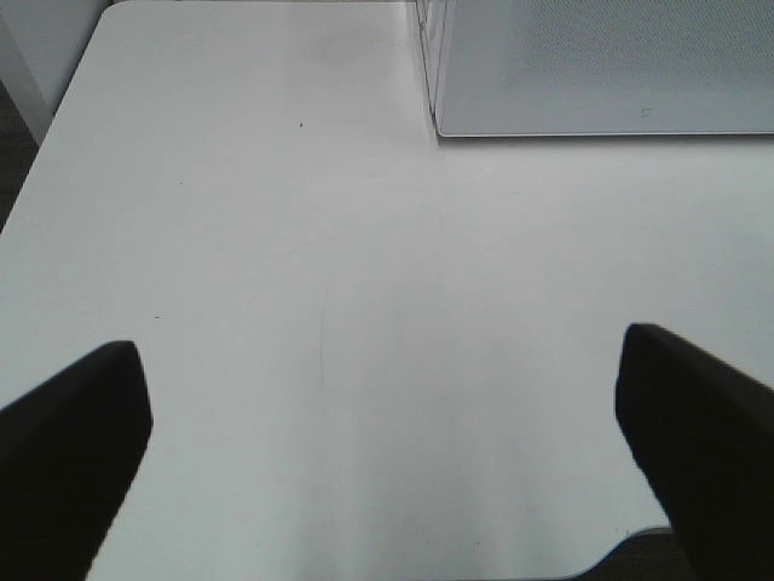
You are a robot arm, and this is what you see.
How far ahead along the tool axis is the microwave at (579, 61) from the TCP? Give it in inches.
roughly 15.9 inches
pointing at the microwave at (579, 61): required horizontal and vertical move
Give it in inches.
right by 6.4 inches, up by 2.1 inches
